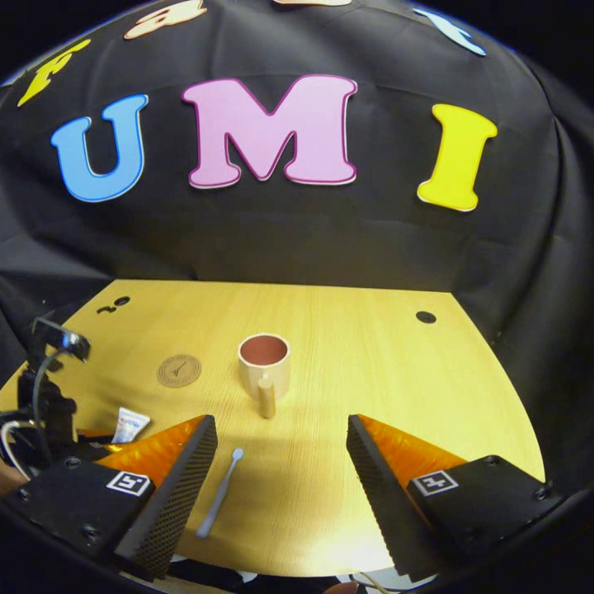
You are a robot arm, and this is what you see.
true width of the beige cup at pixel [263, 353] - 7.0 cm.
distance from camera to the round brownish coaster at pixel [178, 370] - 47.8 cm.
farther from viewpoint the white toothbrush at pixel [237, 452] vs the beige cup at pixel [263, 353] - The beige cup.
